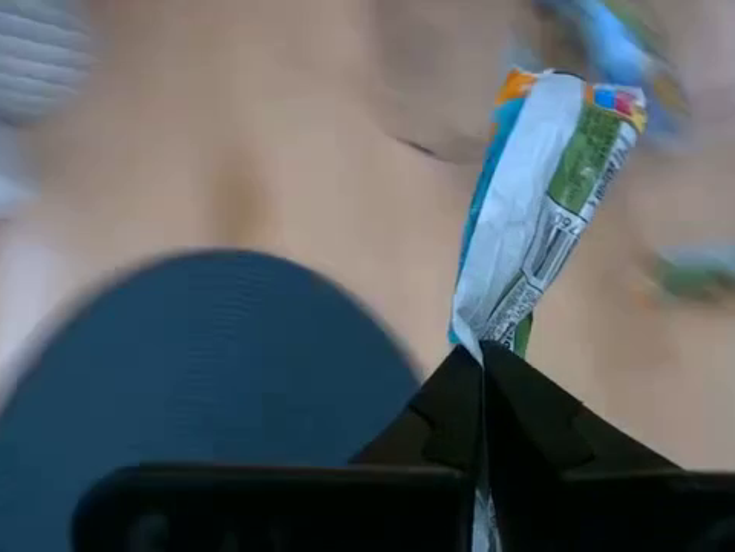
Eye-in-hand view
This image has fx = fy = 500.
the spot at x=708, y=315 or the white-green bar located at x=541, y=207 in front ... The white-green bar located at x=541, y=207.
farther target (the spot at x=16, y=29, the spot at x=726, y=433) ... The spot at x=16, y=29.
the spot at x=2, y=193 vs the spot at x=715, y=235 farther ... The spot at x=2, y=193.
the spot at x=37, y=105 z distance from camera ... 45.4 cm.
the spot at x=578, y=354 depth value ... 26.5 cm.
